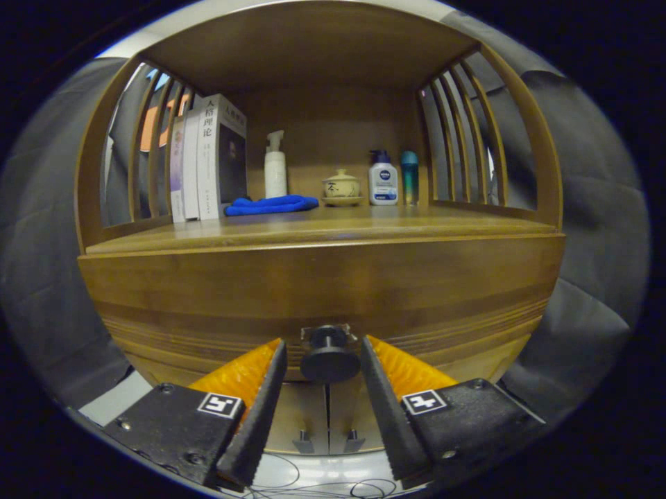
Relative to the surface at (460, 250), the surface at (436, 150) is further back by 26.1 cm.
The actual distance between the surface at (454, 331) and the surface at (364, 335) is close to 8.6 cm.
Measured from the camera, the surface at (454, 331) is 16.5 cm away.
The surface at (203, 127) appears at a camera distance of 26.8 cm.
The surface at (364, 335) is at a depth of 15.7 cm.
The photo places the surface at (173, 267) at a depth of 13.4 cm.
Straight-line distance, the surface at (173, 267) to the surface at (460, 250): 21.3 cm.
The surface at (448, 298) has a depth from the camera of 15.5 cm.
